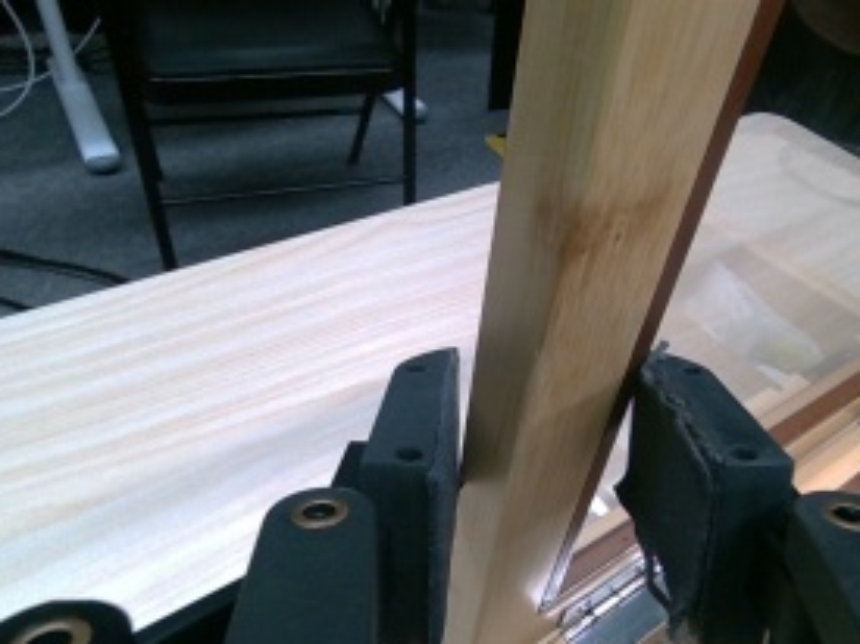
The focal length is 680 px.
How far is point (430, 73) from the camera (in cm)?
193.6
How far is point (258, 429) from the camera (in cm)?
28.2
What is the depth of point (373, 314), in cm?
33.9
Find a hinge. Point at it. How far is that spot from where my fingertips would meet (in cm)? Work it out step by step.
Where the fingertips would meet: at (548, 420), depth ~ 11.4 cm
Hinge: at (614, 617), depth ~ 16.8 cm
Ahead = object depth - fingertip depth = 16.8 - 11.4 = 5.4 cm
Right of the fingertips ~ 2.1 cm
Down from the fingertips ~ 5.3 cm
Distance = sqrt(ahead**2 + right**2 + down**2) = sqrt(5.4**2 + 2.1**2 + 5.3**2) = 7.9 cm
